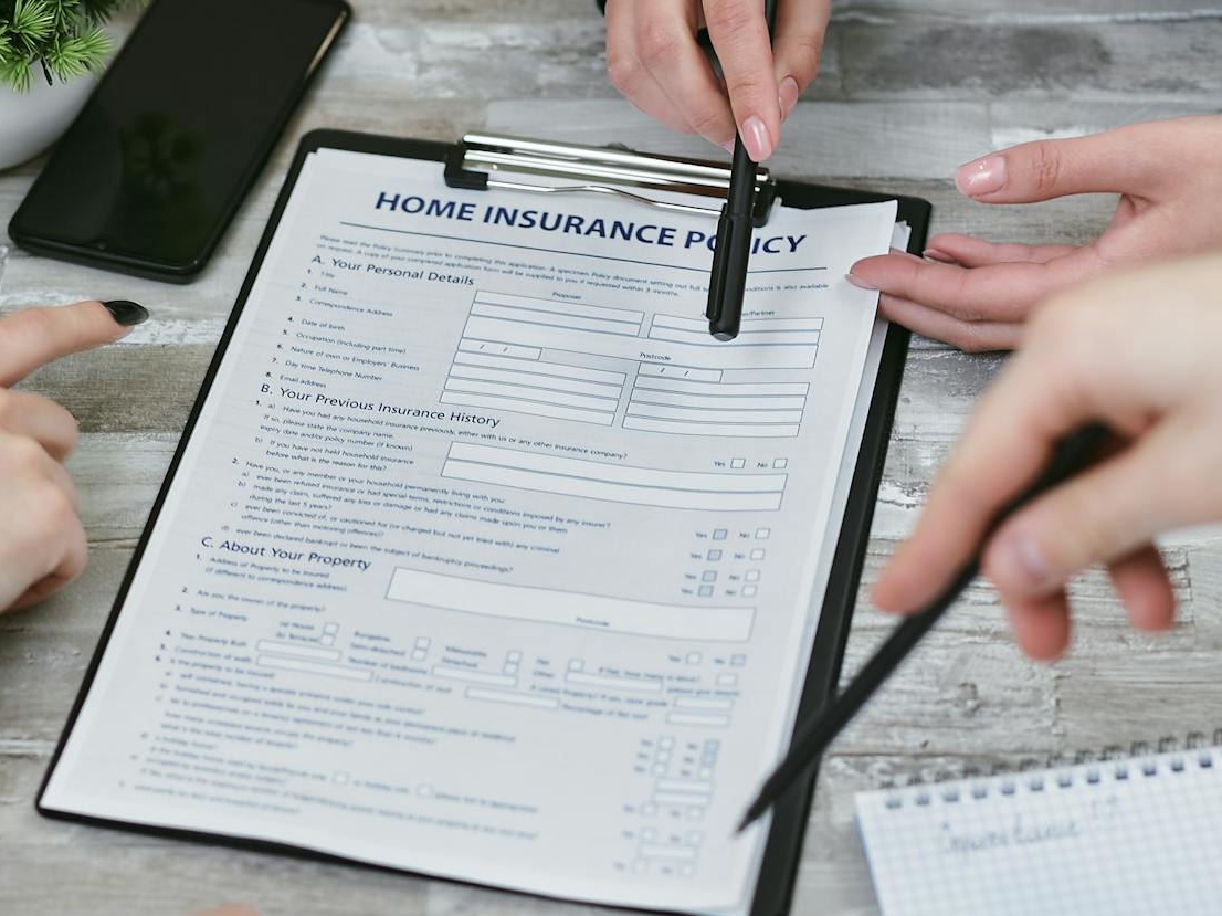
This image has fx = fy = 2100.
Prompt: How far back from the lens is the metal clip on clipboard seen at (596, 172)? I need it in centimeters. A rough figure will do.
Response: about 77 centimetres

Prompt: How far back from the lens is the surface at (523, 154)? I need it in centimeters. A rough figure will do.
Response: about 78 centimetres

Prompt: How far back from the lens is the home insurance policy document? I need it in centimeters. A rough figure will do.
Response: about 68 centimetres

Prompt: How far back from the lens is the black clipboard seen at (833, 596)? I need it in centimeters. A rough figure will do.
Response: about 67 centimetres

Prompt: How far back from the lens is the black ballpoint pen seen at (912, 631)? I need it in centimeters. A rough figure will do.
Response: about 57 centimetres

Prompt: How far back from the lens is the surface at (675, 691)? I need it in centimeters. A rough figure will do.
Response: about 65 centimetres

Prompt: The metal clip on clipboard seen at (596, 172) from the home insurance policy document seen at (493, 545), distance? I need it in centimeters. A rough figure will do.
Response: about 17 centimetres

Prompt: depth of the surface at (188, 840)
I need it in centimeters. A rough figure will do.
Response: about 64 centimetres

